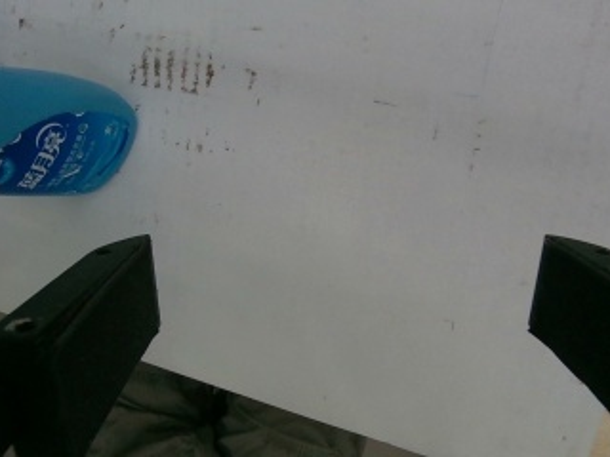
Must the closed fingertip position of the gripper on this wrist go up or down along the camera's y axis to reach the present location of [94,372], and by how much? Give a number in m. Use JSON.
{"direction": "down", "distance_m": 0.018}

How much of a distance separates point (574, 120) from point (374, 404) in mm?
231

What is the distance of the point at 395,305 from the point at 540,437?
128 millimetres

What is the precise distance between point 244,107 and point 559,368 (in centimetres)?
27.8

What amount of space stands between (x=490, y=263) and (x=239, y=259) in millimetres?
178

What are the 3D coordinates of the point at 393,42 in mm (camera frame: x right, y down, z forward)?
(59, -123, 274)

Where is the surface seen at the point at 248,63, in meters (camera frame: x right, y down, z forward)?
(-0.041, -0.120, 0.299)

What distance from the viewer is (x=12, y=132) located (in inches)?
9.19

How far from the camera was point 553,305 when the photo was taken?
90 millimetres

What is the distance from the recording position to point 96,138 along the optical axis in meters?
0.290

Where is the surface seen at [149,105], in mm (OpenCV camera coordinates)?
(-121, -96, 322)

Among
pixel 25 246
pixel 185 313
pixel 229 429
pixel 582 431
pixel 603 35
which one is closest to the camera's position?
pixel 603 35

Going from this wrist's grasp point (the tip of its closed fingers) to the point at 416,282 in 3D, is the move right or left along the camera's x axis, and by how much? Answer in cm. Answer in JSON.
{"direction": "right", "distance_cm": 6.8}

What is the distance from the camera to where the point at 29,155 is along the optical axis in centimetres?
25.1

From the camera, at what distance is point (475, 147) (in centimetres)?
26.7

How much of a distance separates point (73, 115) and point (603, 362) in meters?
0.296

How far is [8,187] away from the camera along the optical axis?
256 mm

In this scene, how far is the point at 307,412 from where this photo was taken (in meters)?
0.316

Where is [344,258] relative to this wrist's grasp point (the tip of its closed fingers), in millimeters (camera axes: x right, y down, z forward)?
(19, 15, 184)

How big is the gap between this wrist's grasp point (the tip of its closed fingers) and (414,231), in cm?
18.2

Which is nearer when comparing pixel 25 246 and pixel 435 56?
pixel 435 56

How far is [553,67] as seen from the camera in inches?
9.92

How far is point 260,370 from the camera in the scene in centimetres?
32.2

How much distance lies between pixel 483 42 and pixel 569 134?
78 millimetres

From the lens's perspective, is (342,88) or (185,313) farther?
(185,313)

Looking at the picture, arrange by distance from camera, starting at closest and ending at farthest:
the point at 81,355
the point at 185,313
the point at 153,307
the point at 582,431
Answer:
the point at 81,355 → the point at 153,307 → the point at 582,431 → the point at 185,313
